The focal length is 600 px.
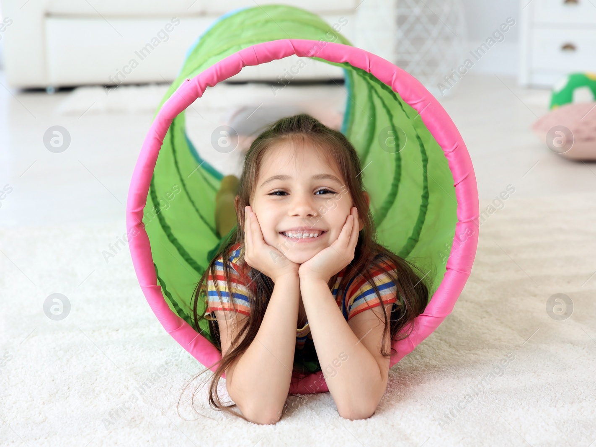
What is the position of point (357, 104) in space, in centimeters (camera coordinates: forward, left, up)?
(179, -18, 36)

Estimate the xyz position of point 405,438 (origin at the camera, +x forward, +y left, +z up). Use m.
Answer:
(0.82, -0.15, -0.30)

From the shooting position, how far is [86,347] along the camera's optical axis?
1.10m

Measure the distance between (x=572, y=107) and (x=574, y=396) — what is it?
5.82 ft

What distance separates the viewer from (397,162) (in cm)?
142

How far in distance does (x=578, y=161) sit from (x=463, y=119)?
0.78 metres

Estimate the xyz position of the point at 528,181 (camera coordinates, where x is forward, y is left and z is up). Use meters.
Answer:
(2.05, -0.80, 0.15)

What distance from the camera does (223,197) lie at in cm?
155

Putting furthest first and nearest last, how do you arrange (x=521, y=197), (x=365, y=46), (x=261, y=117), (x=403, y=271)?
1. (x=365, y=46)
2. (x=261, y=117)
3. (x=521, y=197)
4. (x=403, y=271)

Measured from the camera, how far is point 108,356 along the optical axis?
1073 mm

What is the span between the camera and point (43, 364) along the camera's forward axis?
104 centimetres

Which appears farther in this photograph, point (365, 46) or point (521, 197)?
point (365, 46)

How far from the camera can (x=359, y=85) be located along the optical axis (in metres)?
1.73

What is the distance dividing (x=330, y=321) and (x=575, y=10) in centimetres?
353

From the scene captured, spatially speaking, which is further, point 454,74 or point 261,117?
point 454,74

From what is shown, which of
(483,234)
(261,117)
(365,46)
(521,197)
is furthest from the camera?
(365,46)

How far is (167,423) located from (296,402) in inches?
7.7

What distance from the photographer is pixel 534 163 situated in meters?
2.25

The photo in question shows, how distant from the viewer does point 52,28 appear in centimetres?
355

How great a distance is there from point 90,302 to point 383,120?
85 centimetres

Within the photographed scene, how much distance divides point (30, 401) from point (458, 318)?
77cm

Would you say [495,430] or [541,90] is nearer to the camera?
[495,430]

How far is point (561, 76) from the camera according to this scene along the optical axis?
12.3ft
